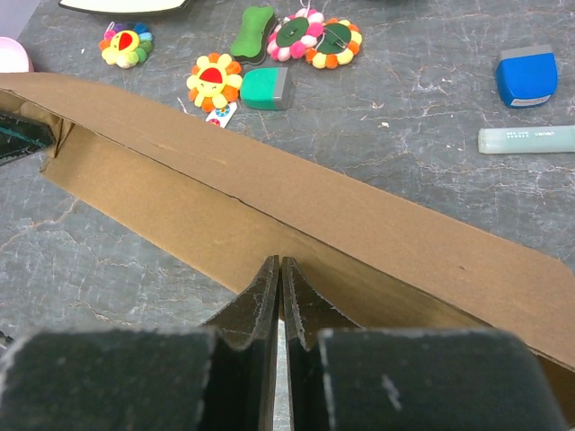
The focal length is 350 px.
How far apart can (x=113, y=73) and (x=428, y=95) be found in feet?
1.336

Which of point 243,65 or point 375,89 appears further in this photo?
point 243,65

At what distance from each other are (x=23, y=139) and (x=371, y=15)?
37.1 centimetres

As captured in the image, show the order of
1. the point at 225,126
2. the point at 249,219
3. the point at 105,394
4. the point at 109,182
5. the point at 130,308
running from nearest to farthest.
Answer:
the point at 105,394 → the point at 249,219 → the point at 109,182 → the point at 130,308 → the point at 225,126

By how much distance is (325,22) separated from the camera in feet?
1.348

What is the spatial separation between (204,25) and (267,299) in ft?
1.536

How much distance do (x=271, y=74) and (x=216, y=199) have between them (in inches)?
10.43

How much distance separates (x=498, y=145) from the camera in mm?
309

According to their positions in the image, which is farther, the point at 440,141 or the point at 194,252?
the point at 440,141

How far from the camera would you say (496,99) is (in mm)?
334

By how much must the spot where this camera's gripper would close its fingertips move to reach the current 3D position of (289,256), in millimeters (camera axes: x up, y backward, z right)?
(4, 0, 3)

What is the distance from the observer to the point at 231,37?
0.443 meters

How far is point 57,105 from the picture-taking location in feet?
0.549

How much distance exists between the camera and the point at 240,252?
15.6cm

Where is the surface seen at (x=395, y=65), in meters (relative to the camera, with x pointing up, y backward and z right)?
(0.160, -0.372, 0.117)

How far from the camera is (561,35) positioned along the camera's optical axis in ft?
1.104

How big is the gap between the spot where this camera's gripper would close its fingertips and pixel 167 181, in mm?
72

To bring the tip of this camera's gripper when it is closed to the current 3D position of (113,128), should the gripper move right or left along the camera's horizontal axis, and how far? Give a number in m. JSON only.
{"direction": "left", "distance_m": 0.074}

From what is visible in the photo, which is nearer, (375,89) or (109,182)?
(109,182)

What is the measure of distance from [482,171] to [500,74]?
9.4 centimetres

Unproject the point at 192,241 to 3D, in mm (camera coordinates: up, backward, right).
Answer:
(-12, -164, -44)

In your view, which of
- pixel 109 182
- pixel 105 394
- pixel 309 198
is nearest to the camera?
pixel 105 394

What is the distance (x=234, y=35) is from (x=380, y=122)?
0.226 m

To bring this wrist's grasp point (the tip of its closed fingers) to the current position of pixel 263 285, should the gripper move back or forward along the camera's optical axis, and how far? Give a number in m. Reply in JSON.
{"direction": "back", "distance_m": 0.041}

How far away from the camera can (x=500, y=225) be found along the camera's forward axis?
30.0cm

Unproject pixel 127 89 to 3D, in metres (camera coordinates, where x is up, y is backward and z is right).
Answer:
(0.168, -0.461, -0.210)

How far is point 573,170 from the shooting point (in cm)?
29.9
